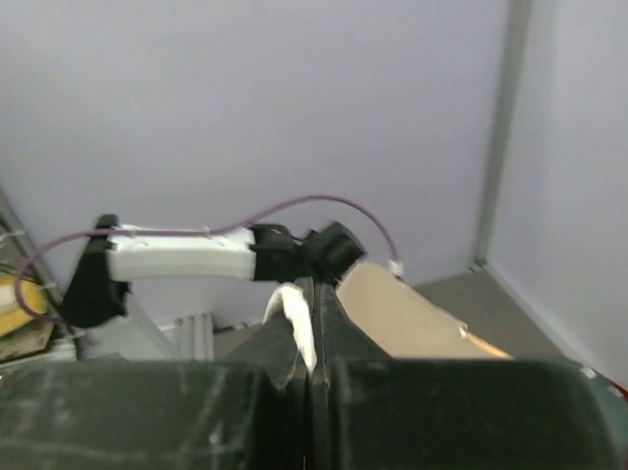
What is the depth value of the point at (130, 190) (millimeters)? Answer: 825mm.
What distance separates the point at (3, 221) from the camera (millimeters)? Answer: 782mm.
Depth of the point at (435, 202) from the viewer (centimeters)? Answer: 101.1cm.
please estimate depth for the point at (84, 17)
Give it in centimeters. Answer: 65.6cm.
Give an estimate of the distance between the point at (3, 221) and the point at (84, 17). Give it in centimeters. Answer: 40.2cm.
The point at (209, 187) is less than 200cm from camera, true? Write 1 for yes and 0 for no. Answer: 1
